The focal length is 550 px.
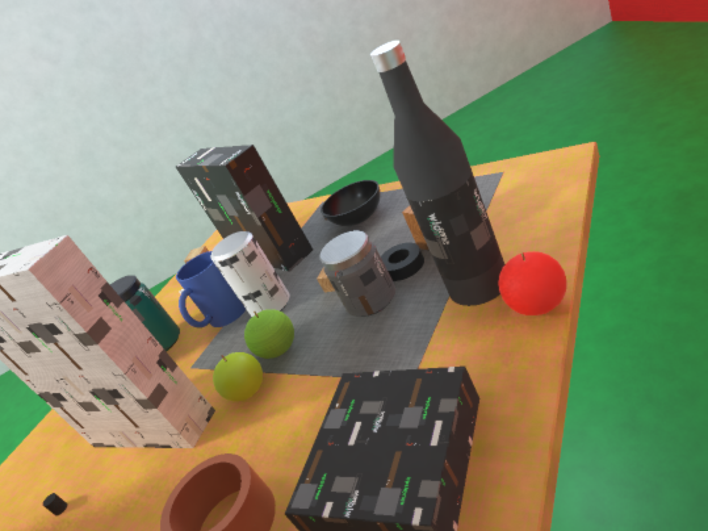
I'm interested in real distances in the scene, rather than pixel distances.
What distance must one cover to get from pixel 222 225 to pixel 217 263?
0.689 feet

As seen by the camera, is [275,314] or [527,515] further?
[275,314]

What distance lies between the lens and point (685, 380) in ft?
4.237

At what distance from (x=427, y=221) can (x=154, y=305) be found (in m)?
0.477

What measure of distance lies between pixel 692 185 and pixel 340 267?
165.7 cm

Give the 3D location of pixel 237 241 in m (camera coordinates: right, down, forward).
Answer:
(-0.165, -0.034, 0.781)

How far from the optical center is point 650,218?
179.4cm

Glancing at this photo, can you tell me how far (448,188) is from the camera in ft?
1.855

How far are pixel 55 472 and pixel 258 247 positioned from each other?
0.399m

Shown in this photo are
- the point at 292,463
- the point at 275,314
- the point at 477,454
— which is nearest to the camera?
the point at 477,454

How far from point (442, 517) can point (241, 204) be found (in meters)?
0.579

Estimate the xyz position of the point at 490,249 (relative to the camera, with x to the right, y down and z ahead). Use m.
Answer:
(0.153, -0.018, 0.617)

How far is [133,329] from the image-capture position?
61.3 centimetres

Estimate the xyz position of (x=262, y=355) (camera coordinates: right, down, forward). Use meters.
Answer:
(-0.118, 0.115, 0.712)

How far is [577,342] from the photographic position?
151.9 cm

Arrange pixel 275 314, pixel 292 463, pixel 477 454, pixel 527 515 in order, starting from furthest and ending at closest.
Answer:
pixel 275 314 > pixel 292 463 > pixel 477 454 > pixel 527 515

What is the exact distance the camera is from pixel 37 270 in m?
0.530

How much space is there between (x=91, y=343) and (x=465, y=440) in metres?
0.387

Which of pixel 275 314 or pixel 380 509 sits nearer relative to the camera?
pixel 380 509

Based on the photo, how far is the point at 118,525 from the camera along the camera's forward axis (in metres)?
0.612

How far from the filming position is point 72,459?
0.749 m

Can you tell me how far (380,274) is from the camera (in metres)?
0.698
